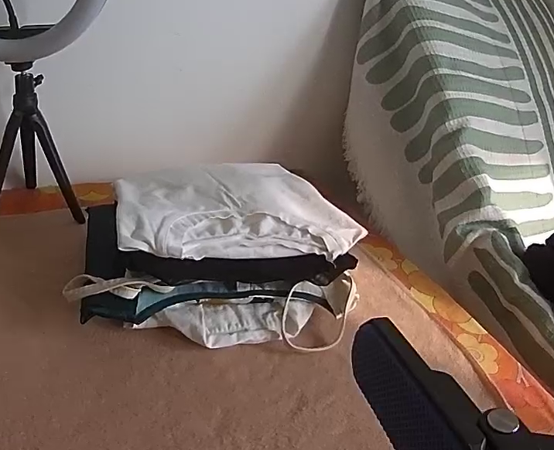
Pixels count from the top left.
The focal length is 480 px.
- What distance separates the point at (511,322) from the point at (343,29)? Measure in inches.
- Approx. 21.1 inches
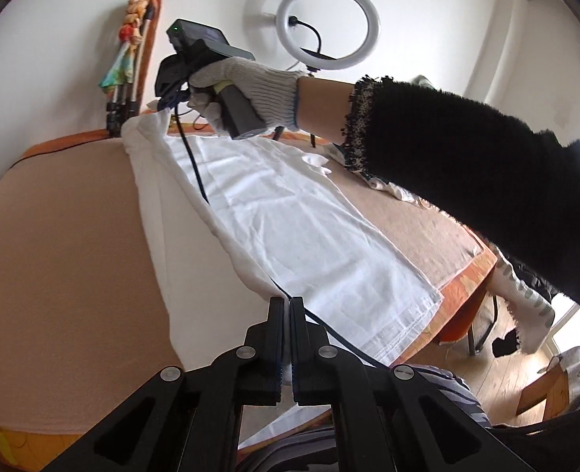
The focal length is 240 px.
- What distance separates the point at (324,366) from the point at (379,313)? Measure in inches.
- Approx. 7.5 inches
